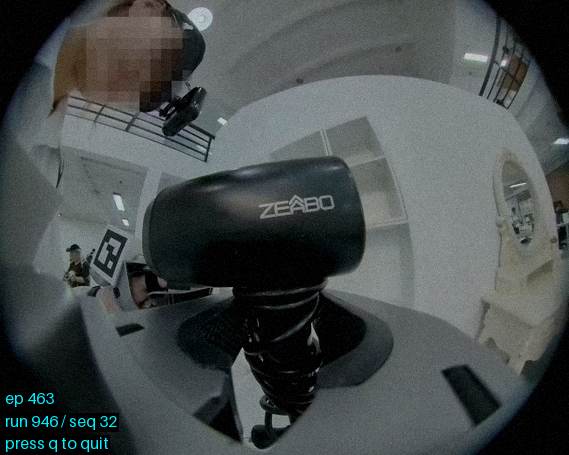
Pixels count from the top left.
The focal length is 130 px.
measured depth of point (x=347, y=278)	75.6 cm
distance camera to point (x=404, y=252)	52.0 cm
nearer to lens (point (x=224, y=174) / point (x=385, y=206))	Point (x=224, y=174)
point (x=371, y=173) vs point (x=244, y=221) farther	Point (x=371, y=173)
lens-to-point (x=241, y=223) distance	7.1 cm
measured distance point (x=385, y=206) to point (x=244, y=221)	87.4 cm
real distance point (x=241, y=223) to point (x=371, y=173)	82.9 cm
